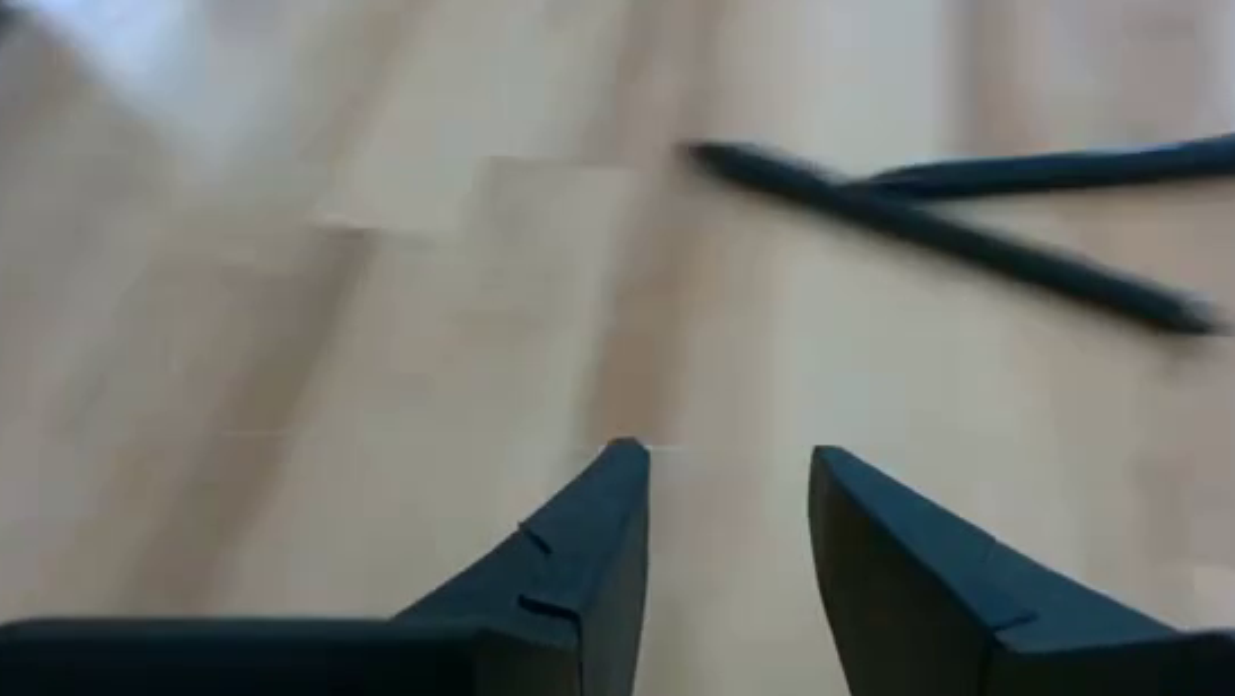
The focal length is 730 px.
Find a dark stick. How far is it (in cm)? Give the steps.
Location: (766, 172)
Endpoints: (693, 145), (1226, 330)
Apparent span = sqrt((1226 - 693)^2 + (330 - 145)^2) = 564 px
Real span ≈ 14.9 cm
Distance from the camera = focal length * real span / apparent span = 730 * 14.9 / 564 = 19.3 cm
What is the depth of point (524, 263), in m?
0.20
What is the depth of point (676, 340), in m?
0.19
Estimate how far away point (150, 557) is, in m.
0.16
